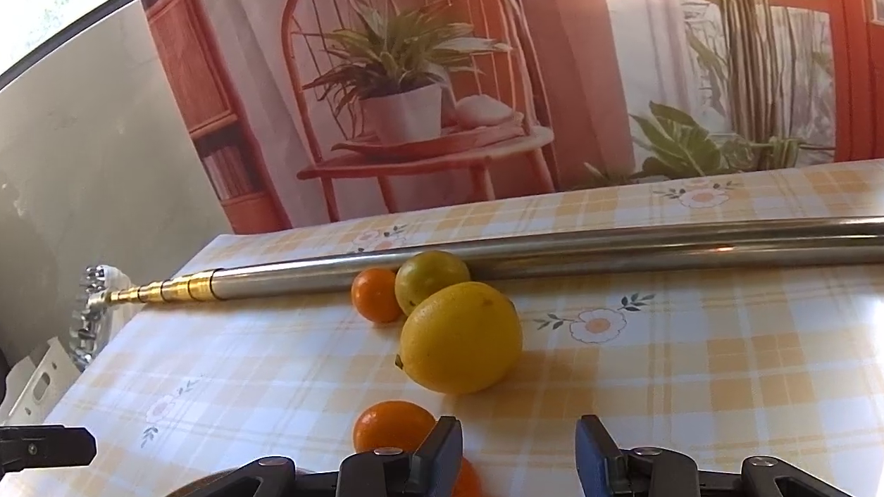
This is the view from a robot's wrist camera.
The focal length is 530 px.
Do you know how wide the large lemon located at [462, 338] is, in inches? 2.4 inches
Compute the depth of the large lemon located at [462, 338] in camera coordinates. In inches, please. 9.7 inches
